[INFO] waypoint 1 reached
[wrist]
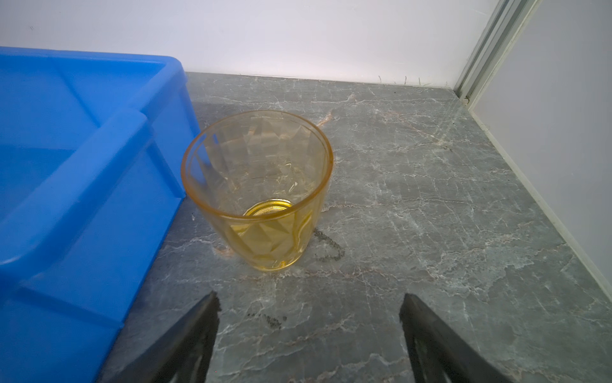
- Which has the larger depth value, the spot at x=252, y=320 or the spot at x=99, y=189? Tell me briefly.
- the spot at x=252, y=320
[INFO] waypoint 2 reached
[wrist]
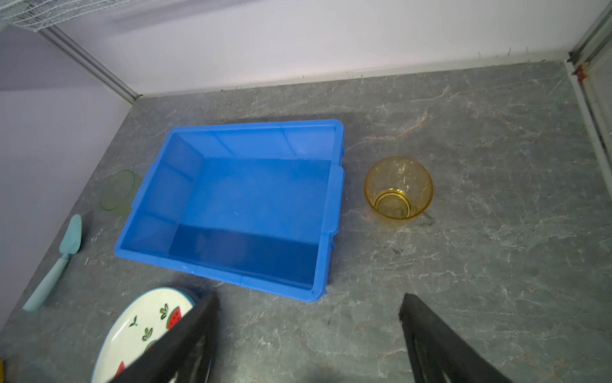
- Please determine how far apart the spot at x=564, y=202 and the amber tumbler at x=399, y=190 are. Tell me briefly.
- Estimated: 21.4 centimetres.
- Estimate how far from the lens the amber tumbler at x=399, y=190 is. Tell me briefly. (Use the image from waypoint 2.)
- 35.7 centimetres, roughly.
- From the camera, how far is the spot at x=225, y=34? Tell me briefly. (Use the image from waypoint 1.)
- Somewhere near 37.1 centimetres.
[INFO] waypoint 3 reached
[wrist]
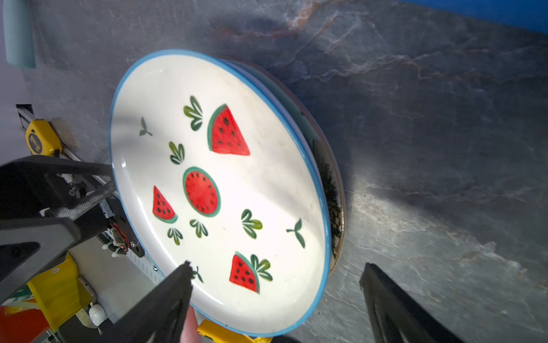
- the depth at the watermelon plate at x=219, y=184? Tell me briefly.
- Looks like 14.4 centimetres.
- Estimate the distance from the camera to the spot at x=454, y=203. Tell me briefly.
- Approximately 10.8 centimetres.
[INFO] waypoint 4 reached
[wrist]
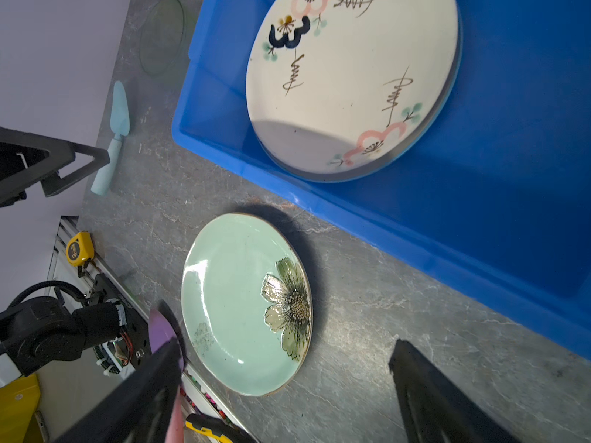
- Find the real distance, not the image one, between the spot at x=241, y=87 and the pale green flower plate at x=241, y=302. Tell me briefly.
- About 24.2 centimetres apart.
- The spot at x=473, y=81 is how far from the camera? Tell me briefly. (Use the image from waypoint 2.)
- It's about 40.6 centimetres away.
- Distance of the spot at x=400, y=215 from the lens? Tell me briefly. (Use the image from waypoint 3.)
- Estimated at 12.3 centimetres.
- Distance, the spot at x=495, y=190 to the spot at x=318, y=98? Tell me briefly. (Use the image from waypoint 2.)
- ~36.9 centimetres
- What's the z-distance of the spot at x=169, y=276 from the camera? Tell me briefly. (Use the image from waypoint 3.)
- Maybe 8.4 centimetres.
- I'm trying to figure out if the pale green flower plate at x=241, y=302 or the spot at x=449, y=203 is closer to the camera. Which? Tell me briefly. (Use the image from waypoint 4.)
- The spot at x=449, y=203, I think.
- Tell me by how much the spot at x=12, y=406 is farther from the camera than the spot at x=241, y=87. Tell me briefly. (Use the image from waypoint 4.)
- That's about 26.7 centimetres.
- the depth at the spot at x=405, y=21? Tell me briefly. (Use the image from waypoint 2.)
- It's about 40.9 centimetres away.
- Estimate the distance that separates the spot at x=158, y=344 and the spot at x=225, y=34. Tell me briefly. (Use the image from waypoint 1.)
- I'd say 43.0 centimetres.
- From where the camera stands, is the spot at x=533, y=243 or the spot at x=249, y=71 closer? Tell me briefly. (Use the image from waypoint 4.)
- The spot at x=533, y=243 sits closer.
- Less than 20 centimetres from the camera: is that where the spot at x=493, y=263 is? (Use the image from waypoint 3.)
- Yes.
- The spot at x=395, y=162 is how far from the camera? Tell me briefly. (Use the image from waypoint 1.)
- The camera is 25.5 centimetres from the spot at x=395, y=162.
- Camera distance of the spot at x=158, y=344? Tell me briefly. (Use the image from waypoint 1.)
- It's about 6.8 centimetres away.
